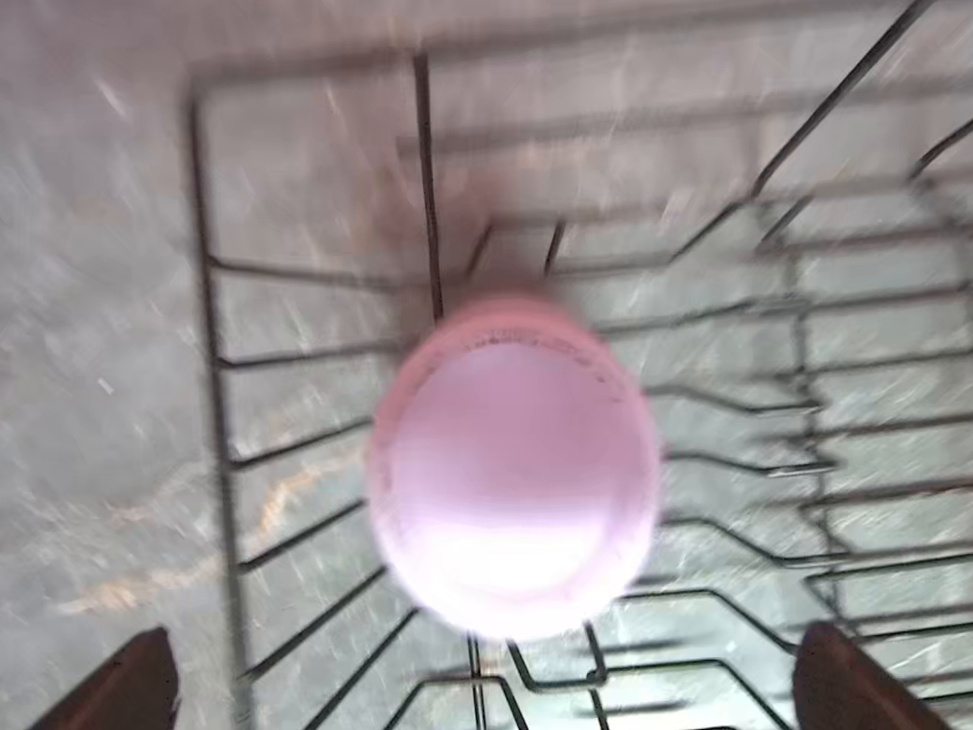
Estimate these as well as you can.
Hey, how wide's the tumbler at pixel [512, 483]?
~2.4 inches
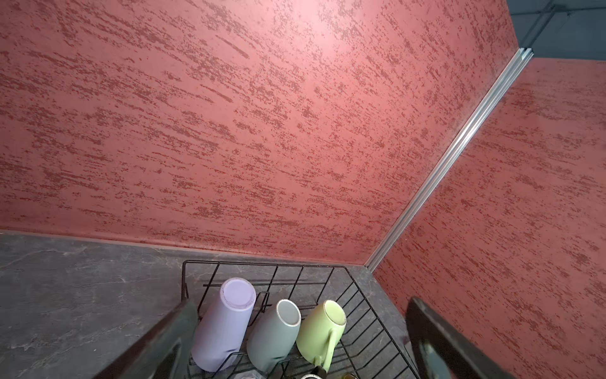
Hey, how wide's the grey mug at pixel [272, 338]?
~3.0 inches
